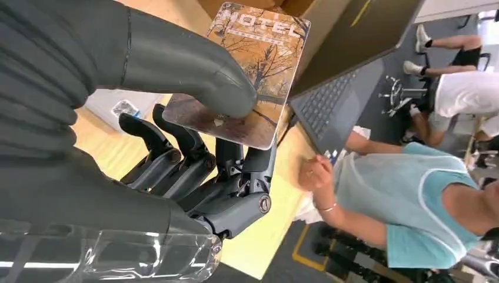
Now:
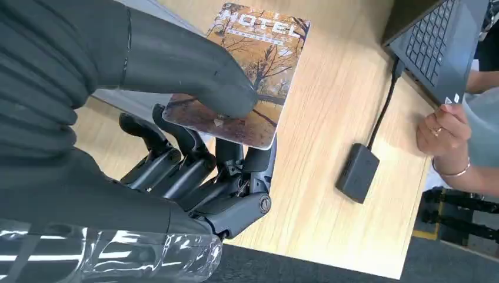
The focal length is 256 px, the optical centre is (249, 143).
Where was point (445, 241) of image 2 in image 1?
[329, 273]
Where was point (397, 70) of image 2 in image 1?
[293, 121]
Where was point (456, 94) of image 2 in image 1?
[335, 150]
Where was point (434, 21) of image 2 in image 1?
[328, 95]
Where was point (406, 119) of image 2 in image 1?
[294, 159]
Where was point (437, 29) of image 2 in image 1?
[329, 101]
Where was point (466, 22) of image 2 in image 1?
[352, 101]
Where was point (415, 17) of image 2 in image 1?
[306, 90]
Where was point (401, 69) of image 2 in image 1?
[296, 121]
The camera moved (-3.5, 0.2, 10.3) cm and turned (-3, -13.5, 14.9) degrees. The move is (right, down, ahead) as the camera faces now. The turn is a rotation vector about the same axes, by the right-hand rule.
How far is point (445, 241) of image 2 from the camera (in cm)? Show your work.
Same point in image 1: (329, 273)
Lens distortion: small
Corrected for the turn = (329, 273) rotated by (3, 13.5, -14.9) degrees = (432, 236)
Shift in x = 432 - 445 = -13 px
Pixels from centre = 432 - 249 = 183 px
Depth = (focal length * move right - pixels from centre * move ahead) / shift = (256 * (-3.5) - 183 * 10.3) / (-13) = (-896 - 1884.9) / (-13) = -2780.9 / (-13) = 213.9 cm
